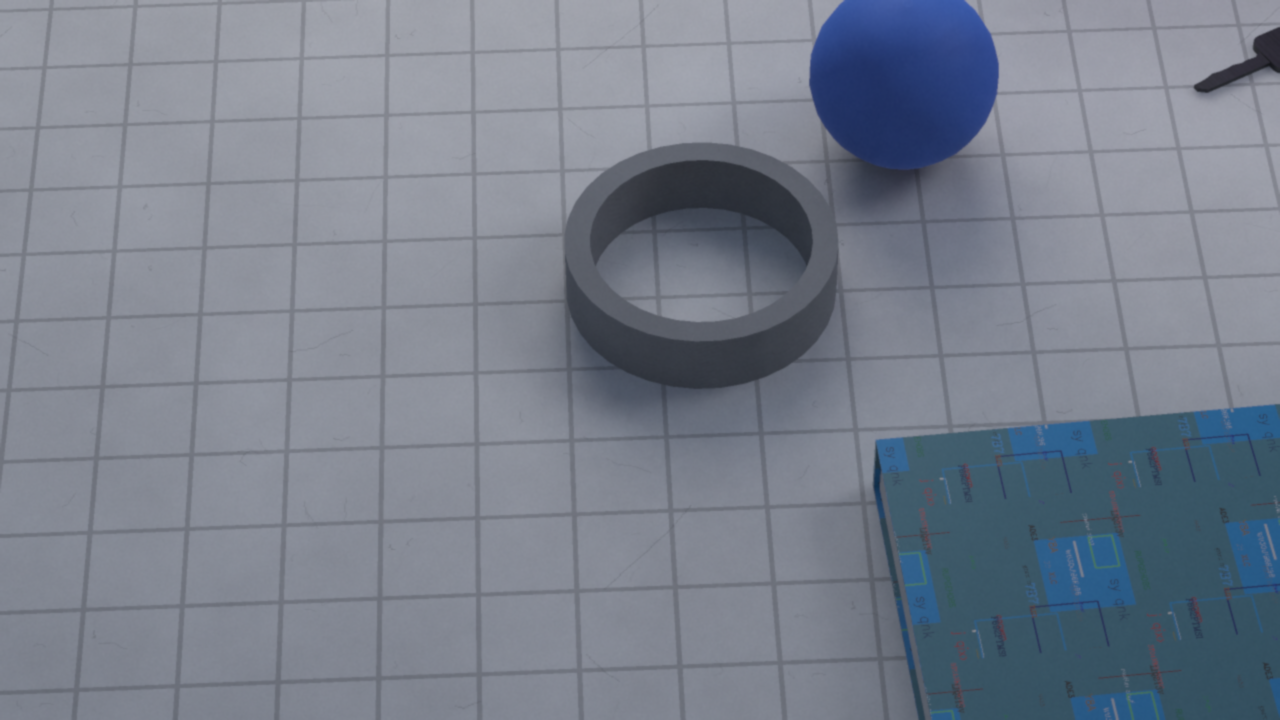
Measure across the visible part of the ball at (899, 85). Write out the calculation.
Actual size ≈ 6.5 cm
Opposite edges: (809, 85), (997, 85)
Apparent size = 997 − 809 = 188 px
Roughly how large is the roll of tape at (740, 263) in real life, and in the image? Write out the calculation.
Actual size ≈ 9.2 cm
Opposite edges: (566, 270), (837, 260)
Apparent size = √((837 − 566)² + (270 − 260)²) = 271 px
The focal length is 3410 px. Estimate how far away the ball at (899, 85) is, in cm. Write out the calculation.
Distance from the camera = focal length × actual size ÷ apparent size = 3410 × 6.5 ÷ 188 = 117.9 cm
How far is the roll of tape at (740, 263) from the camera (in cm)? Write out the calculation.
Distance from the camera = focal length × actual size ÷ apparent size = 3410 × 9.2 ÷ 271 = 115.8 cm
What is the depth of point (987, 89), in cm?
118.3
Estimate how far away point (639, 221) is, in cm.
119.9
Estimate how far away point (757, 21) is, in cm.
126.7
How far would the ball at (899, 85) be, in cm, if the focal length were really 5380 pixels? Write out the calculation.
Distance from the camera = focal length × actual size ÷ apparent size = 5380 × 6.5 ÷ 188 = 186.0 cm
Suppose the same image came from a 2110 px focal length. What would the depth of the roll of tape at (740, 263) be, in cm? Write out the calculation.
Distance from the camera = focal length × actual size ÷ apparent size = 2110 × 9.2 ÷ 271 = 71.6 cm
